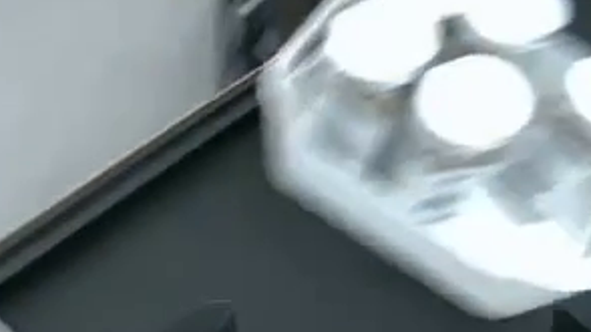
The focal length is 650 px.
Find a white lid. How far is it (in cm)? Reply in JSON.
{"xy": [473, 103], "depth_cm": 29.6}
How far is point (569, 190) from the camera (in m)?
0.363
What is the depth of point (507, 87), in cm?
29.5
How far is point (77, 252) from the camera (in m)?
0.347
